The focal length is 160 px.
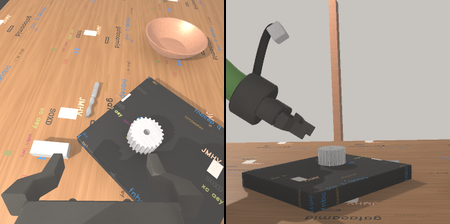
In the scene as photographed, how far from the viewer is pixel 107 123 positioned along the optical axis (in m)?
0.210

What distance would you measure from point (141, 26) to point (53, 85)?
0.856 feet

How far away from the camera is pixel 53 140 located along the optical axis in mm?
214

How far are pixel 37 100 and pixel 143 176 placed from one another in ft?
0.629

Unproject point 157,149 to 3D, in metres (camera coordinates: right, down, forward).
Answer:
(0.057, 0.047, 0.196)

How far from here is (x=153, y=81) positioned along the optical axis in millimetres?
255

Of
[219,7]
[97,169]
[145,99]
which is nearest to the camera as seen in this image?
[97,169]

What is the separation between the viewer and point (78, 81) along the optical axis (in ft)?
0.890

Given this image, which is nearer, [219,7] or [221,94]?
[221,94]

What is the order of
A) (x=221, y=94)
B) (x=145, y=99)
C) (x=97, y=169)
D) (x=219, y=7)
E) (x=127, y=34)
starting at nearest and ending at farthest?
(x=97, y=169), (x=145, y=99), (x=221, y=94), (x=127, y=34), (x=219, y=7)

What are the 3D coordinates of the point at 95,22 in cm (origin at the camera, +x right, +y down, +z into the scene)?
(-4.0, -21.2, 36.8)

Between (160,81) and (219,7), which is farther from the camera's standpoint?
(219,7)

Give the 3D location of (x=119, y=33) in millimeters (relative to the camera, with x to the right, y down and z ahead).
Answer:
(16, -180, 353)

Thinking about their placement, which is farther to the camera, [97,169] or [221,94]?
[221,94]

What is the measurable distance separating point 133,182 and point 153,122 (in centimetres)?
7.3

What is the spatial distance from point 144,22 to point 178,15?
105mm

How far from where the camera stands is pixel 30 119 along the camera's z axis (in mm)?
227

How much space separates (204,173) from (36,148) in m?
0.205

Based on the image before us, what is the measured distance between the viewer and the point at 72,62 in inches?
11.57

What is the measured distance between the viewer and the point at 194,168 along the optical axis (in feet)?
0.613

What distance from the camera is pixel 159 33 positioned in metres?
0.345

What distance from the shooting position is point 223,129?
21.8cm

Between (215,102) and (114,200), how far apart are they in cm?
23.0
